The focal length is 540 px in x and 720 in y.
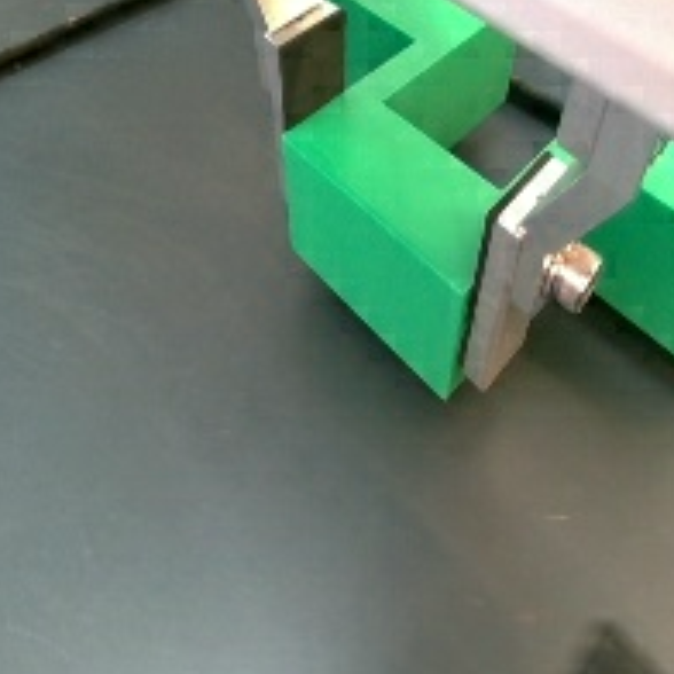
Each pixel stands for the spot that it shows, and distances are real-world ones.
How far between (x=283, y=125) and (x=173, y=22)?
14.2 centimetres

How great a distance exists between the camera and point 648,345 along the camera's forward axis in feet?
0.52

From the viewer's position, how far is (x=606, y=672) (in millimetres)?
77

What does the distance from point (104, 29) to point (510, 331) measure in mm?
230

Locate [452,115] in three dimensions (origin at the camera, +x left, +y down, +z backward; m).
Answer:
(-0.041, -0.059, -0.192)

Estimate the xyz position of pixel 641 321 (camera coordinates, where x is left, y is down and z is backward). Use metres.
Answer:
(-0.089, -0.003, -0.153)

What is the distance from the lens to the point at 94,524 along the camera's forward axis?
0.429 ft

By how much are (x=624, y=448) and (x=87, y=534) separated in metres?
0.14

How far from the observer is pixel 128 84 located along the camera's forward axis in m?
0.24

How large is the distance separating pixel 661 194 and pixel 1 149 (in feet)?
0.75

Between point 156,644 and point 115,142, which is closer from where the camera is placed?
point 156,644

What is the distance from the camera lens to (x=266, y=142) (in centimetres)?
21.3

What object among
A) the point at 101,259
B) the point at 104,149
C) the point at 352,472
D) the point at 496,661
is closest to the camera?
the point at 496,661

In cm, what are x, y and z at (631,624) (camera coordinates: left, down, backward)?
(-6.6, 4.8, -11.5)

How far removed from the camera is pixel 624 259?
157mm

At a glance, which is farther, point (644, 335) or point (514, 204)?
point (644, 335)

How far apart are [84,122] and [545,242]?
0.19 m

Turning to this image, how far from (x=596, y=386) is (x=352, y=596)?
83 mm

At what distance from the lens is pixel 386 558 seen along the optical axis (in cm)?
12.5

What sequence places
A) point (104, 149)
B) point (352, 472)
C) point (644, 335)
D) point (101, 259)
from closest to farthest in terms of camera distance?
point (352, 472)
point (644, 335)
point (101, 259)
point (104, 149)

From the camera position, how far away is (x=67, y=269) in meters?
0.18

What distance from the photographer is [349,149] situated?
15.1 cm

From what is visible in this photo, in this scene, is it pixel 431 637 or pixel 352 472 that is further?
pixel 352 472
